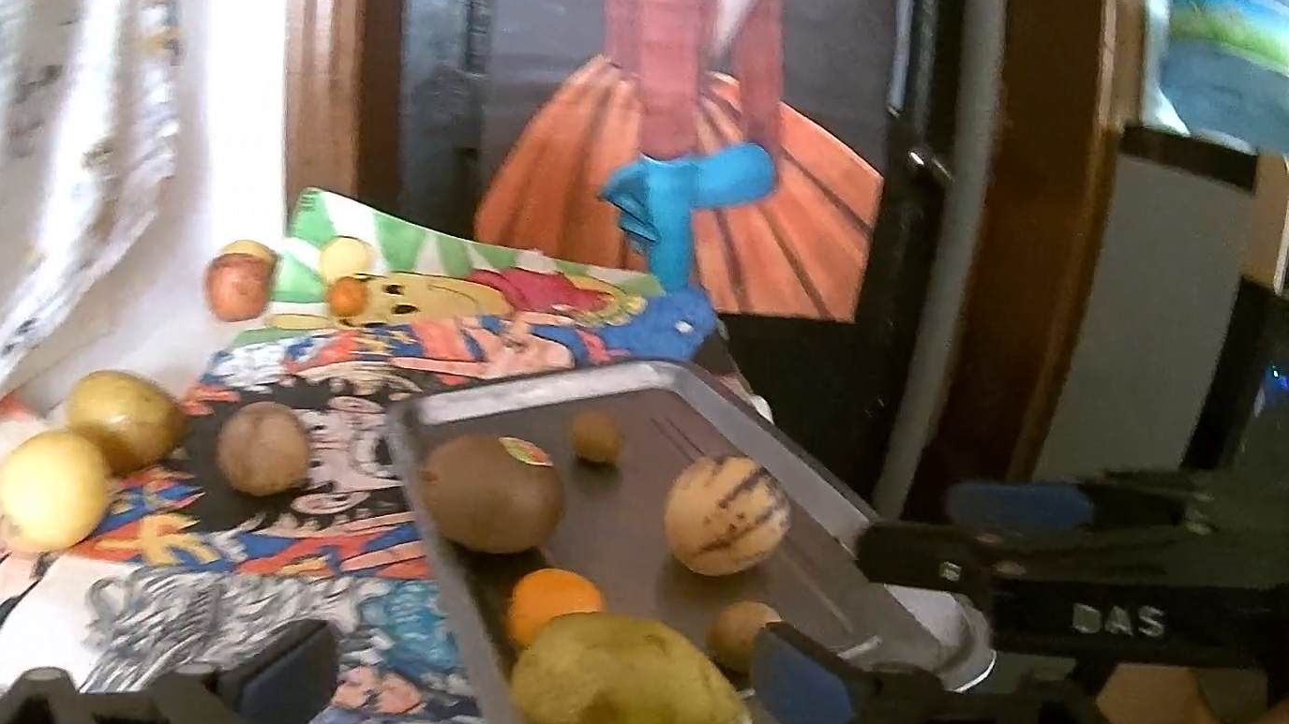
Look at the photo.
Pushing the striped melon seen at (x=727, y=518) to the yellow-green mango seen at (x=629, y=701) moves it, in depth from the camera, closer
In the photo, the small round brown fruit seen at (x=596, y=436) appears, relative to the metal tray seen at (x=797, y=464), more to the left.
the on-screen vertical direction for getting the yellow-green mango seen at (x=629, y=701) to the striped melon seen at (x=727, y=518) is up
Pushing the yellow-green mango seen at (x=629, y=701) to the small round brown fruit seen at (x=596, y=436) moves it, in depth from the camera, farther
